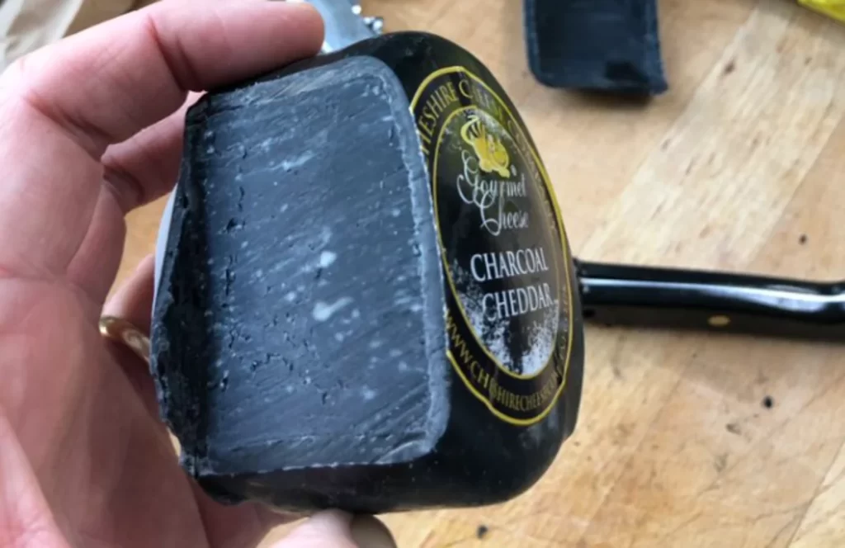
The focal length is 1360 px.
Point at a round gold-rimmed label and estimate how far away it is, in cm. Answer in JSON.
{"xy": [497, 246], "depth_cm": 21.5}
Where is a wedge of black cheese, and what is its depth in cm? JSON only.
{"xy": [365, 287], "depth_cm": 20.5}
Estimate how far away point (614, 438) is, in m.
0.313
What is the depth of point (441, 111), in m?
0.216
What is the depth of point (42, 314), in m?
0.248
